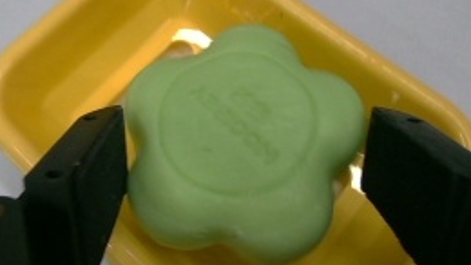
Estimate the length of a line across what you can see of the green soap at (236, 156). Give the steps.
Real size ≈ 5.4 cm
Opposite edges: (220, 244), (261, 27)
Size in pixels = √((261 - 220)² + (244 - 27)²) = 221 px
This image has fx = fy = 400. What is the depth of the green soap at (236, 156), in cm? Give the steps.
Depth = focal length · real size / size in pixels = 400 · 5.4 / 221 = 9.8 cm
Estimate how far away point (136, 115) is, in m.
0.087
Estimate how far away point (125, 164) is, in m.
0.092
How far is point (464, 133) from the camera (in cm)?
10.6
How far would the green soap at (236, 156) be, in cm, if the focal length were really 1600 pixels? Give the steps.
Depth = focal length · real size / size in pixels = 1600 · 5.4 / 221 = 39.1 cm
